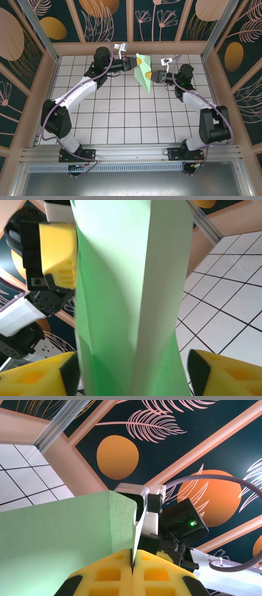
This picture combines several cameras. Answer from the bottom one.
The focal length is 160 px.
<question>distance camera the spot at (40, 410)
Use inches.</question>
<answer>21.7</answer>
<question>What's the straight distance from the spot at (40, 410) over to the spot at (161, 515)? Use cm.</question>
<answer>55.9</answer>
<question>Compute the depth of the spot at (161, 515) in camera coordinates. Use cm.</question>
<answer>28.5</answer>
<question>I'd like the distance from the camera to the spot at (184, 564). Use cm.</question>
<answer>29.0</answer>
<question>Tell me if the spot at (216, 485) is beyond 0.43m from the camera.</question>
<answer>yes</answer>
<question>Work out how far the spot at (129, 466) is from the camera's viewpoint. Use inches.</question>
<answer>26.1</answer>
